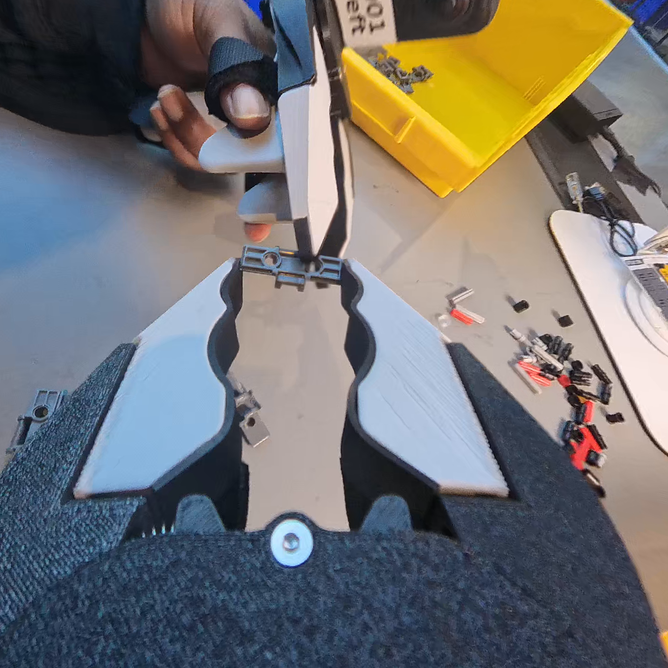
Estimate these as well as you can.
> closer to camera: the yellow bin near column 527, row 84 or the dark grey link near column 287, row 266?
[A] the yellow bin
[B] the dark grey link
B
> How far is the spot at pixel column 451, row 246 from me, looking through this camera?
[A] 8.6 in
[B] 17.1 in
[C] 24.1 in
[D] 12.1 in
D
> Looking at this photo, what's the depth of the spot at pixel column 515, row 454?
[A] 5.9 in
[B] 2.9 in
B
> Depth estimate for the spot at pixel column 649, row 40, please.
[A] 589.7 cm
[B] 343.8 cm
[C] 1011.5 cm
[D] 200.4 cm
B
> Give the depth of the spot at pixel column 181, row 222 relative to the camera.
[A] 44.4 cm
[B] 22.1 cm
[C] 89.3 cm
B
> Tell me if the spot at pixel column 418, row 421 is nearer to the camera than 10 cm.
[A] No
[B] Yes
B
